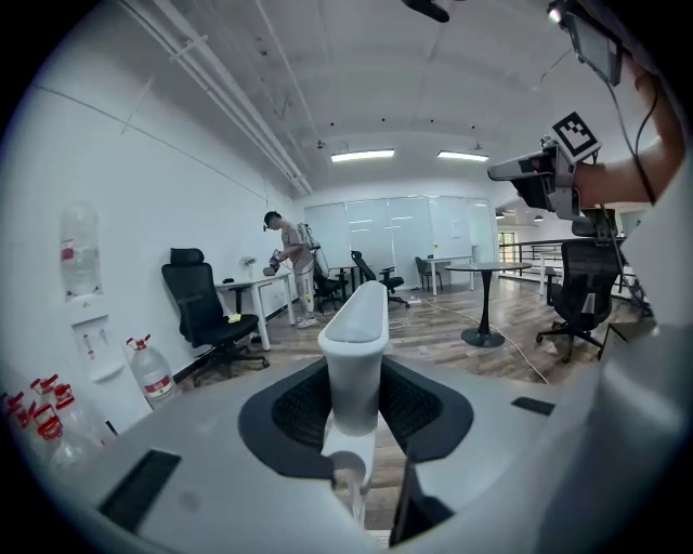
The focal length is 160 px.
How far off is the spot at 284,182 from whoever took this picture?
340.1 centimeters
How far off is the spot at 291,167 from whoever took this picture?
255.6 centimeters
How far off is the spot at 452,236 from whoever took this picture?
381.5 centimeters
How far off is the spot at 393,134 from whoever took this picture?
268.4 centimeters
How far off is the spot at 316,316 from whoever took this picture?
254.0 centimeters
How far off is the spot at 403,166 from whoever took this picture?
366.5 centimeters
